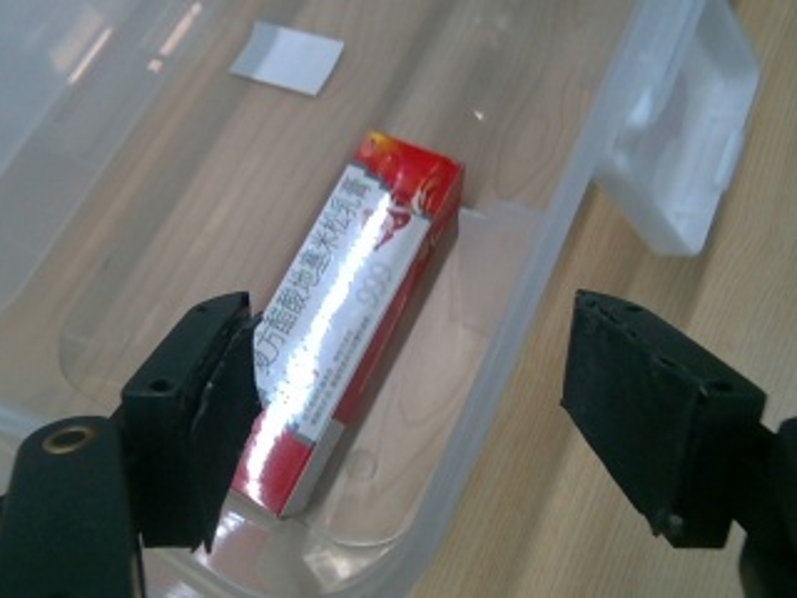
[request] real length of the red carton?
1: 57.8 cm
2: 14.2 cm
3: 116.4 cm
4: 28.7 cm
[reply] 2
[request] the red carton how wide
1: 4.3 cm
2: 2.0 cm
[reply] 1
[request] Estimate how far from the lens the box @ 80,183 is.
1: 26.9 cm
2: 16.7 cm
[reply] 1
